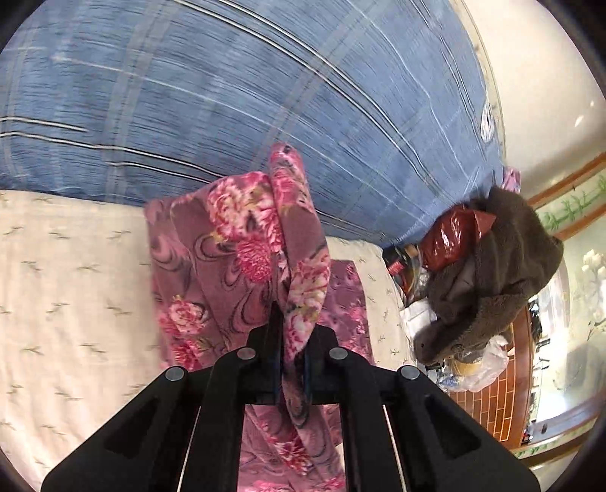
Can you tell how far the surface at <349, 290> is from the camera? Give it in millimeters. 370
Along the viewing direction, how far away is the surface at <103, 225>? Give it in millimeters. 171
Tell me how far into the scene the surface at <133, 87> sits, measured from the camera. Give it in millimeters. 113
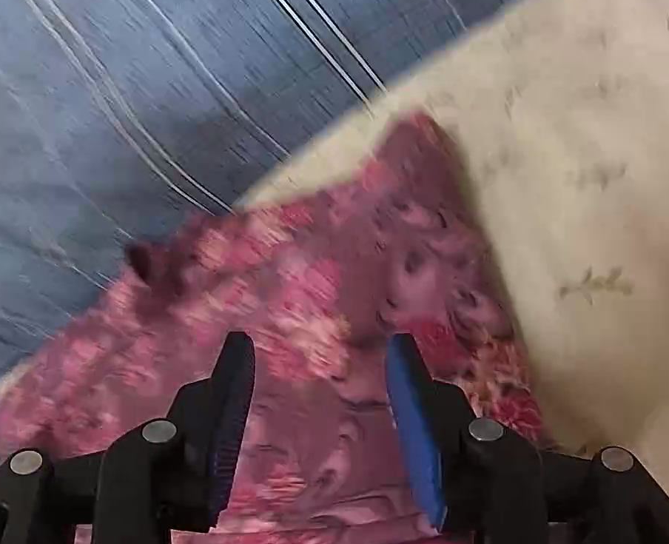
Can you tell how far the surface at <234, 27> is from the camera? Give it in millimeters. 255
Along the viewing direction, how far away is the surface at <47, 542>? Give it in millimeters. 55
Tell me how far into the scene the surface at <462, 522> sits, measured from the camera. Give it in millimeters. 71
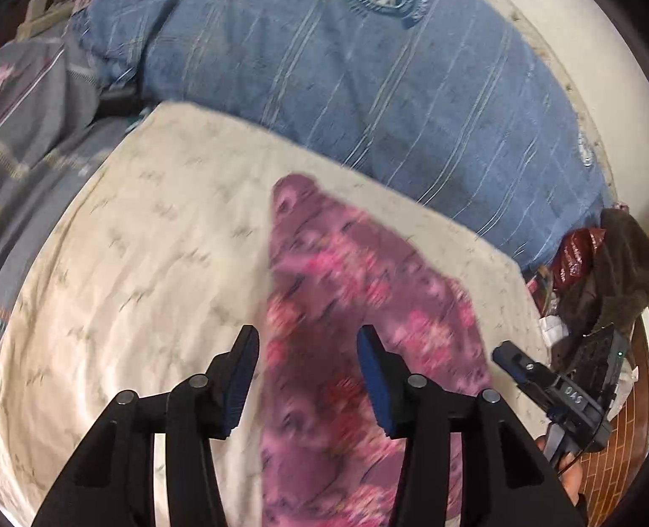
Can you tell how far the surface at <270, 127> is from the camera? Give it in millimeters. 329
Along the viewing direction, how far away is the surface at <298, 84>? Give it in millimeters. 285
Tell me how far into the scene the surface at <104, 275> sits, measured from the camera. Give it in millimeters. 139
